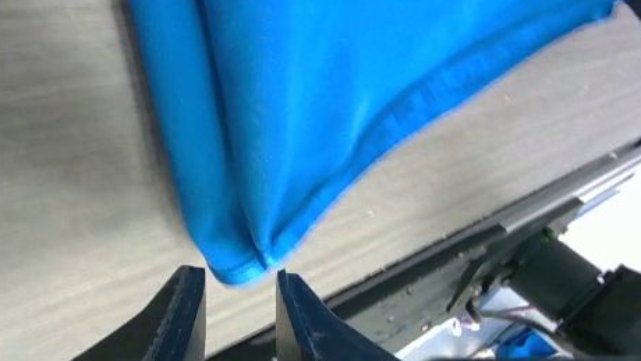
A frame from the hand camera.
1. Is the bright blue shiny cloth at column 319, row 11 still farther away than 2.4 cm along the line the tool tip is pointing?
Yes
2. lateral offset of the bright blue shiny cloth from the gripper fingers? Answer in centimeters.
Estimate: 2.2 cm right.
